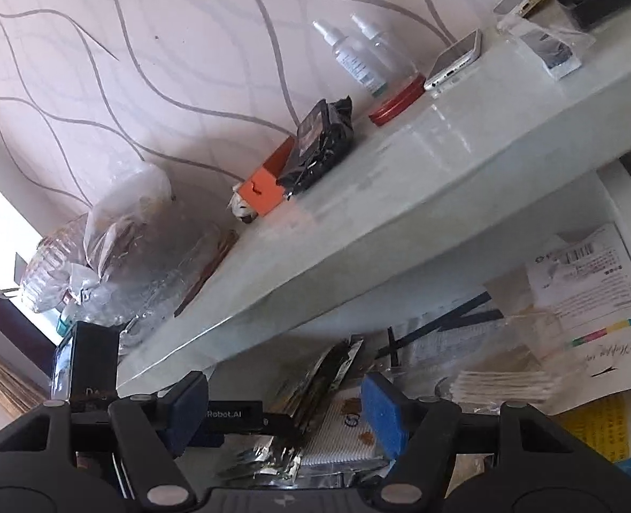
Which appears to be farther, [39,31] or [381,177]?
[39,31]

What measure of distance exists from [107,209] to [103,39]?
1.039ft

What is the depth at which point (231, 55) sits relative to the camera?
543 mm

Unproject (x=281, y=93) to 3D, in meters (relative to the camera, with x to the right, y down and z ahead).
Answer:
(-0.048, -0.246, 0.564)

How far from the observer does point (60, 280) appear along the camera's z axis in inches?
26.49

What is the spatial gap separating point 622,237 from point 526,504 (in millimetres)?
212

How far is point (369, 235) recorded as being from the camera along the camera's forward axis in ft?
0.67

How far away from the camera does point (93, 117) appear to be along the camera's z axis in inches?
26.78

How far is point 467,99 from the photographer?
23.8 centimetres

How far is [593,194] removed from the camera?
205 mm

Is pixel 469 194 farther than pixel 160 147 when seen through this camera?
No

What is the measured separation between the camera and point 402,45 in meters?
0.46

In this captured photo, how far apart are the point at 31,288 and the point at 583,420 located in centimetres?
88.2

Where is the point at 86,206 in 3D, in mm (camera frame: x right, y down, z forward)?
(-552, -129, 848)

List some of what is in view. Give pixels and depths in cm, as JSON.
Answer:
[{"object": "orange box", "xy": [264, 186], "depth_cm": 51.2}, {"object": "foil packets", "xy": [320, 387], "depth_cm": 35.5}, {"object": "black pouch", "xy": [322, 141], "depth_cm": 38.1}, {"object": "red tin", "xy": [398, 103], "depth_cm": 36.7}, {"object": "cotton swab pack", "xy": [502, 387], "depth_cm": 19.3}]

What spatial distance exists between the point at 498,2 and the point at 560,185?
1.277 feet

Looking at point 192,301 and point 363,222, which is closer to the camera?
point 363,222

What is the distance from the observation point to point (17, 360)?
1759 millimetres
